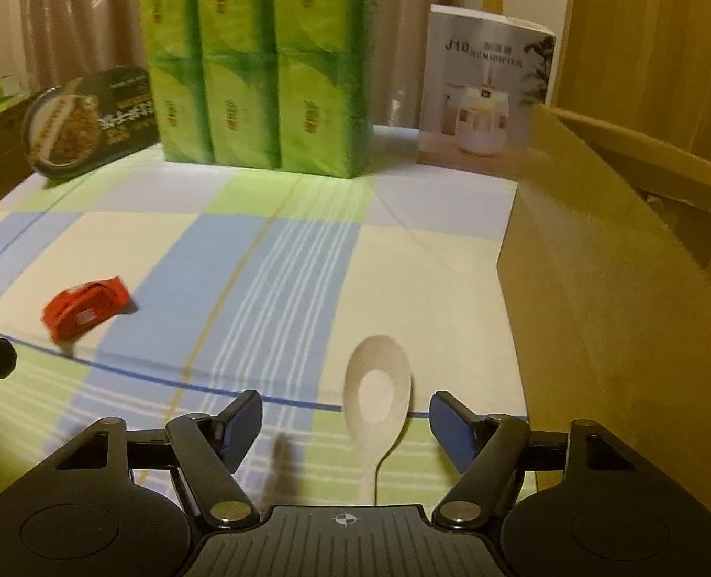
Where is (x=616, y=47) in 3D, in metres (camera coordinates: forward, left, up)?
(0.399, -0.385, 0.359)

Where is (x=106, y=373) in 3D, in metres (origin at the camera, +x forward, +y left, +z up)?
(0.194, 0.146, -0.049)

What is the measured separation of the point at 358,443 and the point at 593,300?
121mm

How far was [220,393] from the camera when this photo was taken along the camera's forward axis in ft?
0.630

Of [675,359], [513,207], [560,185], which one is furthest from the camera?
[513,207]

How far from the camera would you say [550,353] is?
0.169 meters

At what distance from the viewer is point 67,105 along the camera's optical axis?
0.359m

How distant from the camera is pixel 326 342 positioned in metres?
0.224

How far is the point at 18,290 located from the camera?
9.55 inches

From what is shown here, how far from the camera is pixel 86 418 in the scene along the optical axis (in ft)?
0.556

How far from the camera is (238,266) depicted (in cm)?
27.4

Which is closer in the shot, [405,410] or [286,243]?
[405,410]

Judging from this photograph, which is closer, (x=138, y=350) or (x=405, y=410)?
(x=405, y=410)

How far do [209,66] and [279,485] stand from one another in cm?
38.2

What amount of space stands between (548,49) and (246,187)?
1.121 ft

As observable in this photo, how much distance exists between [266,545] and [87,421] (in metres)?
0.182

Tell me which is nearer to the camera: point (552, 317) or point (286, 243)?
point (552, 317)

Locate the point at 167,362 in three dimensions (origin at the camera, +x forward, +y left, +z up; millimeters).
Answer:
(205, 108, -42)

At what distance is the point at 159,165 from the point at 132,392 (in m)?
0.331

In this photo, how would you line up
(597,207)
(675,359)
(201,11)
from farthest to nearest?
(201,11) > (597,207) > (675,359)

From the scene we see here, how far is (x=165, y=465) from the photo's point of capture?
79 mm

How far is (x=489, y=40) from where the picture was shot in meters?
0.321

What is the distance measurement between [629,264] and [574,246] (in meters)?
0.046
